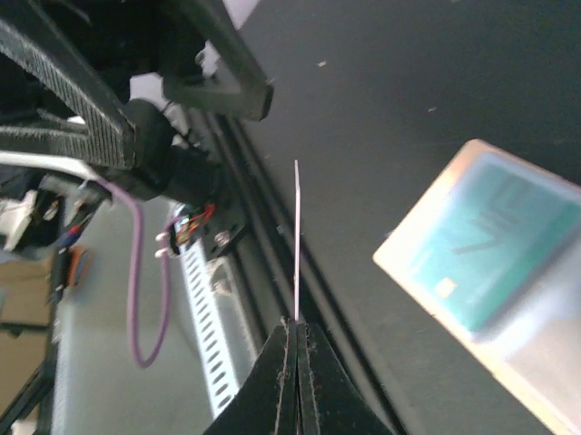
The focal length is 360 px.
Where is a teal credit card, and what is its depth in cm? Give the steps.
Position in the image: (505, 219)
Opposite edges: (436, 298), (543, 174)
Apparent span = √((543 - 436)² + (298 - 174)²) = 164 px
Physical span ≈ 9.2 cm
Depth = focal length × physical span / apparent span = 360 × 9.2 / 164 = 20.2 cm
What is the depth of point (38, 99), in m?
0.13
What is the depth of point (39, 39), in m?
0.10
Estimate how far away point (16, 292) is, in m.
2.05
